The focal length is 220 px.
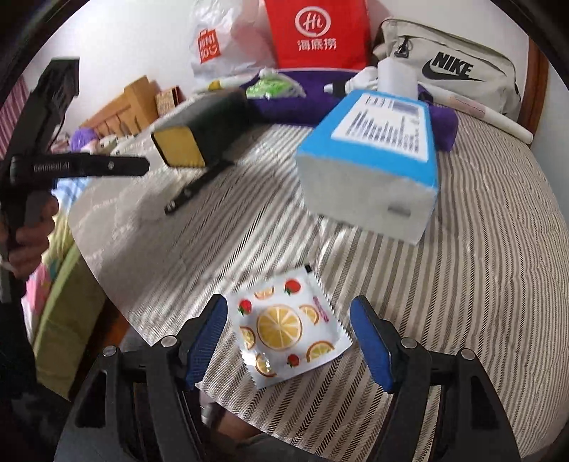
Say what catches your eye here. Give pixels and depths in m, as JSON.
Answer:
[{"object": "fruit-print sachet", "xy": [288, 327], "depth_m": 0.124}]

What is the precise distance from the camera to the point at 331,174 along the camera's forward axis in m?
0.127

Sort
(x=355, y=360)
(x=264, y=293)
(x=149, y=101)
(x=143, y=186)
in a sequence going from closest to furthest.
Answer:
(x=355, y=360) → (x=264, y=293) → (x=143, y=186) → (x=149, y=101)

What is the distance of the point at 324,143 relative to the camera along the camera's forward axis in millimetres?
126

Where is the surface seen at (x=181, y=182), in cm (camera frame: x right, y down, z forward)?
(-12.9, -7.1, 23.2)

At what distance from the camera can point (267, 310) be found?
0.132m

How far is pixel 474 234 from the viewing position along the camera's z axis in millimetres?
137

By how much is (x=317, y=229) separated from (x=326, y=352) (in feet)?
0.290

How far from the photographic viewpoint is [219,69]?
430mm

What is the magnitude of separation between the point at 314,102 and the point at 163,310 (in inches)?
10.70

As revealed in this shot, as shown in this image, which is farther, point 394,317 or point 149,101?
point 149,101

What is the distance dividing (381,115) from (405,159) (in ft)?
0.206

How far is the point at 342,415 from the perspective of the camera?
3.58 inches

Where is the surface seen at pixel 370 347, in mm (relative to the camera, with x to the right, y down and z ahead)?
(36, 47, 85)

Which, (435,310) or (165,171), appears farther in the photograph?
(165,171)

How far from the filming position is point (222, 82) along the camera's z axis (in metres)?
0.450

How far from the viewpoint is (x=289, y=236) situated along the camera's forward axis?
16.4 cm

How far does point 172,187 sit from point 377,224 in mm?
226
